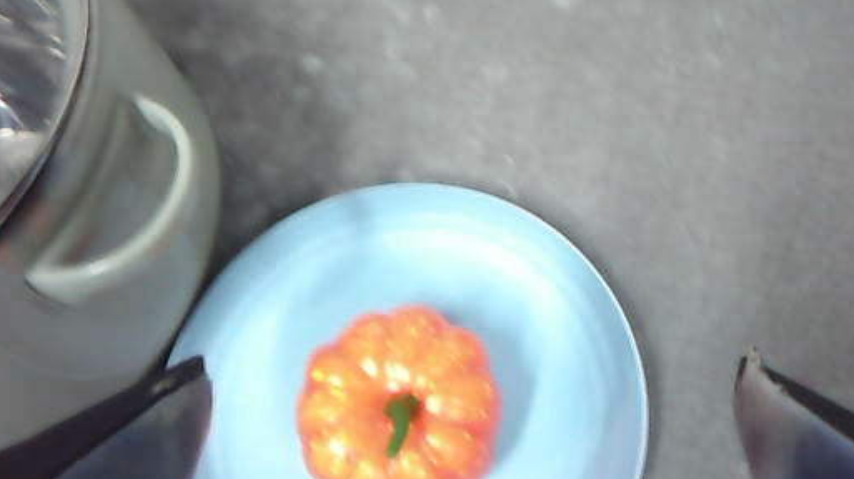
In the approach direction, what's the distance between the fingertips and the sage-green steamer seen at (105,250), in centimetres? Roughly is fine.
Something like 12 cm.
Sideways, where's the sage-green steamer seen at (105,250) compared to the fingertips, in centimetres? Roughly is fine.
From here, 12 cm to the left.
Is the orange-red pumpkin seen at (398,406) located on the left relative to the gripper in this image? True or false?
true
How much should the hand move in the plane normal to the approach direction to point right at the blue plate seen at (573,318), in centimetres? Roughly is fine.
To center the blue plate seen at (573,318) on the tool axis, the gripper moves 4 cm to the right and 9 cm down.
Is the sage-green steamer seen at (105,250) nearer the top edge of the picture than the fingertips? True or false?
True.
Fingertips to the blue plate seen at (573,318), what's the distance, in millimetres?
It measures 211 mm.
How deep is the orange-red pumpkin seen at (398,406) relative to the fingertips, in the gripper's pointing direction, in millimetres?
117 mm in the pointing direction.
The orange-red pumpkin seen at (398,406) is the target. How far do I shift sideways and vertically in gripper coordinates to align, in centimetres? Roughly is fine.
Shift 3 cm to the left and 9 cm down.
